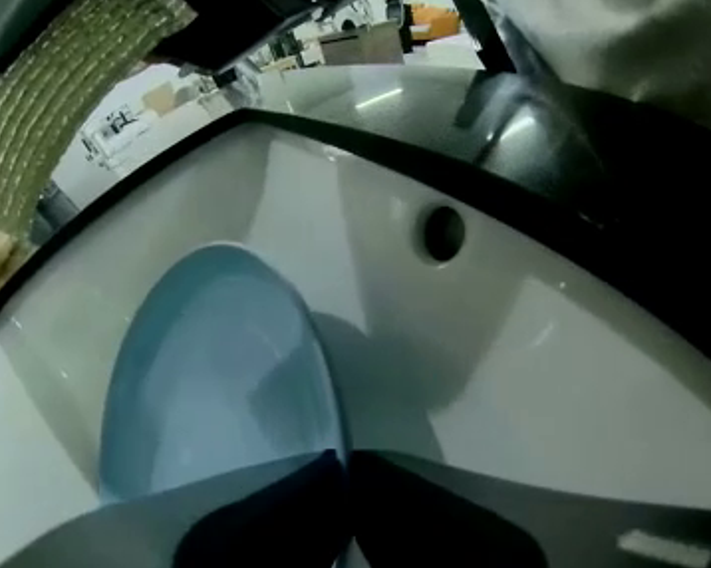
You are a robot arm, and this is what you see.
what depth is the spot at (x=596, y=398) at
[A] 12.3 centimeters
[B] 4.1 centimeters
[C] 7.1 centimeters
C
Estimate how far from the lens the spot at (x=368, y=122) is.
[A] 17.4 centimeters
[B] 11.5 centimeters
B
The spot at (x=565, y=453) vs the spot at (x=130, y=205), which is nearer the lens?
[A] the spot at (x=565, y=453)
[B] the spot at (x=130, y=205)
A
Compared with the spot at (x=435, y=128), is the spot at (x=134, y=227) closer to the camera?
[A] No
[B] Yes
A
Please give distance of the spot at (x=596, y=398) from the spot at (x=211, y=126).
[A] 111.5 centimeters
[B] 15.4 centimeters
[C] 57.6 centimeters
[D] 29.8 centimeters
D
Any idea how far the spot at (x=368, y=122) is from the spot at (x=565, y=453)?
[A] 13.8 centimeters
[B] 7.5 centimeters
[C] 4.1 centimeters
A
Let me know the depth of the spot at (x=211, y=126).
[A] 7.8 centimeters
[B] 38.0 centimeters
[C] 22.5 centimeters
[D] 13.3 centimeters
C
